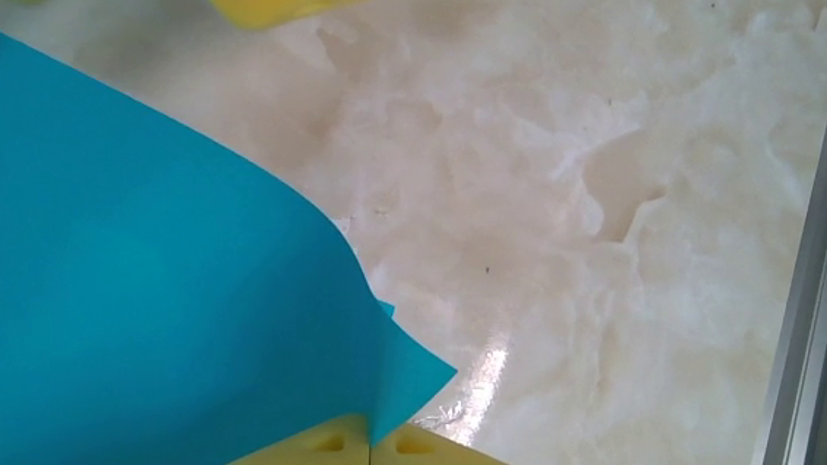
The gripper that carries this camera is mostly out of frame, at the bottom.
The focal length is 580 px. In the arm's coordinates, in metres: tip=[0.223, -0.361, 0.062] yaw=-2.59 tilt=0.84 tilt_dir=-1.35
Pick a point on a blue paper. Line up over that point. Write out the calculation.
Blue paper: pixel (137, 311)
Going straight down, the gripper lands at: (303, 441)
Offset right in the image ≈ -0.040 m
Offset up in the image ≈ 0.028 m
Image right, in the arm's axes = (cos(yaw), sin(yaw)) = (cos(-2.59), sin(-2.59)) = (-0.852, -0.524)
Image up, in the arm's axes = (-sin(yaw), cos(yaw)) = (0.524, -0.852)
Move = offset right × image right + offset up × image up = -0.040 × (-0.852, -0.524) + 0.028 × (0.524, -0.852) = (0.049, -0.003) m
New position = tip + move = (0.223, -0.361) + (0.049, -0.003) = (0.272, -0.364) m
Length of the move = √(0.049² + (-0.003)²) = 0.049 m
Lined up before the move (within 0.02 m)? 0.049 ≥ 0.02, so no
